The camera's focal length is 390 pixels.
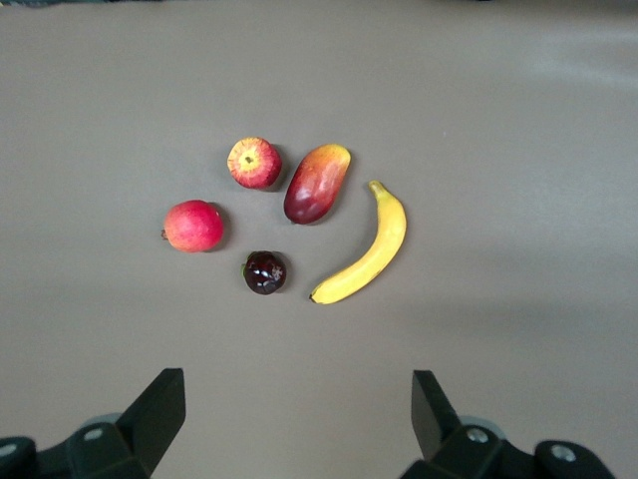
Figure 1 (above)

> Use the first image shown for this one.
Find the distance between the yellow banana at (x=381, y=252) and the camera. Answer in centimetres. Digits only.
52.2
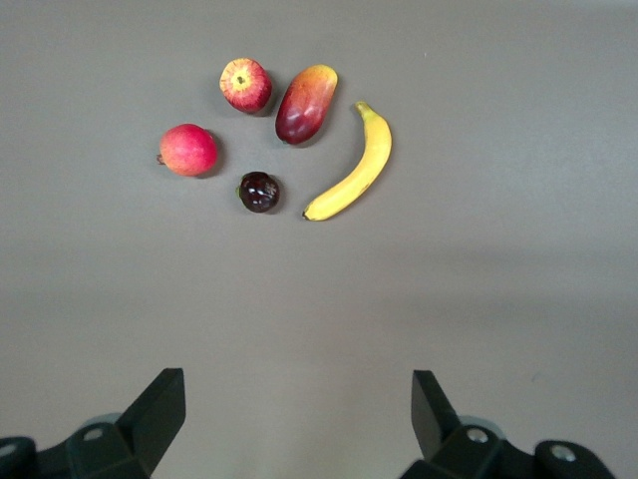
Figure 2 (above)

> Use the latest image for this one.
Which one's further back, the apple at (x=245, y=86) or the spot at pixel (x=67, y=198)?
spot at pixel (x=67, y=198)
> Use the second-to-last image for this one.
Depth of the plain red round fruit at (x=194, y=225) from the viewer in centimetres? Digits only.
52.3
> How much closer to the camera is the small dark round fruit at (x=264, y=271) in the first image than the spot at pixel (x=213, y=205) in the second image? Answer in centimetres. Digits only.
8.7
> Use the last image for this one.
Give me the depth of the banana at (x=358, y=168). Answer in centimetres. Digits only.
56.0
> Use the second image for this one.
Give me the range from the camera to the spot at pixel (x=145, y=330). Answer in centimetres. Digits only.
65.0
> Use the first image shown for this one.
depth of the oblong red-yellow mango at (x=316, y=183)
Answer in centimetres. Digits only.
50.8
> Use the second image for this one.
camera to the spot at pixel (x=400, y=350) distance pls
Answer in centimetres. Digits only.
62.2
